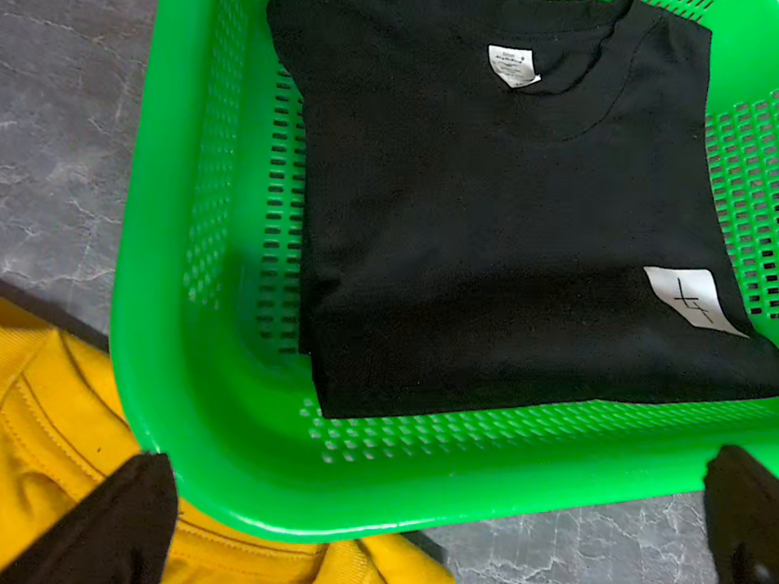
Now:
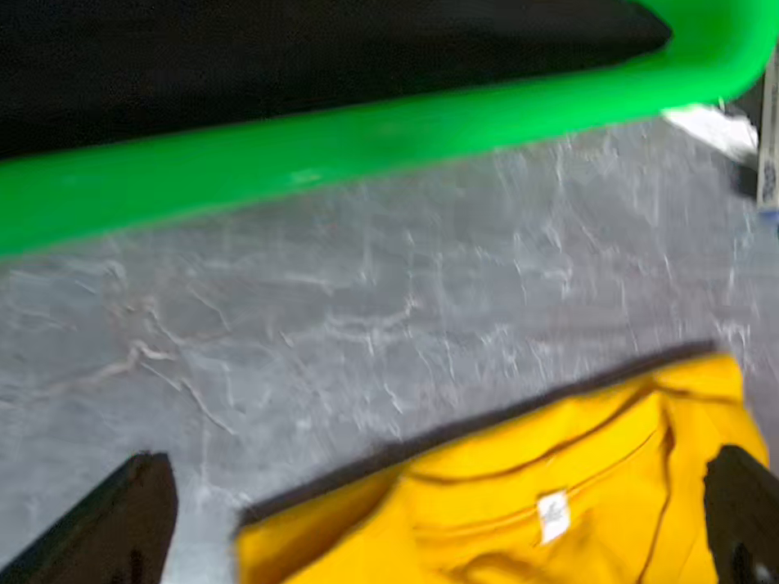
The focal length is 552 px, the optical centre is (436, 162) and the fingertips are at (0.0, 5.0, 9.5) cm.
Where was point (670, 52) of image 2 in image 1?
out of view
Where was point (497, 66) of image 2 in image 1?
[663, 389]
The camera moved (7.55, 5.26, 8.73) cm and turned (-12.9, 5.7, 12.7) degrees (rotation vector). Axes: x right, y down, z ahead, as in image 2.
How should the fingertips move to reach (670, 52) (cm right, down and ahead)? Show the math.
In image 1: out of view, so can't triangulate
Estimated depth ≈ 23.6 cm
Right of the camera ≈ 10.0 cm
Down from the camera ≈ -4.4 cm
From the fingertips = (right, down, depth) - fingertips = (10.0, -4.4, 23.6) - (0.0, 5.0, 9.5) = (10.0, -9.4, 14.1) cm
If I closed now, would that point be between the fingertips? no
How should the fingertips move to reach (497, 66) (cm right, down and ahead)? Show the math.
In image 1: (663, 389)
Lens distortion: small, but non-square pixels can throw off triangulation
Estimated depth ≈ 21.6 cm
Right of the camera ≈ 2.4 cm
Down from the camera ≈ -3.5 cm
From the fingertips = (right, down, depth) - fingertips = (2.4, -3.5, 21.6) - (0.0, 5.0, 9.5) = (2.4, -8.5, 12.1) cm
If I closed now, would that point be between the fingertips? no
